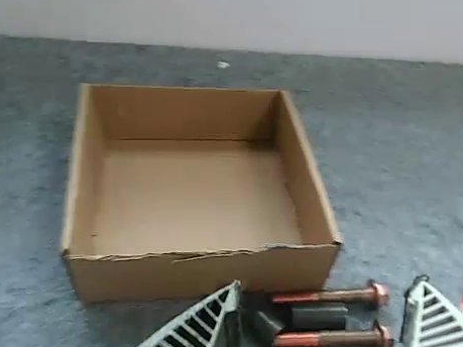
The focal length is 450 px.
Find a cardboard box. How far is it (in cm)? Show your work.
Position in the image: (195, 271)
Edges: (67, 193), (326, 193)
Size in pixels = 326 - 67 = 259 px
Physical size ≈ 15.3 cm
Distance = focal length * physical size / size in pixels = 450 * 15.3 / 259 = 26.6 cm
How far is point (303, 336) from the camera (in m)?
0.264
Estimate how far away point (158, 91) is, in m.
0.336
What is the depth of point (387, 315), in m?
0.294
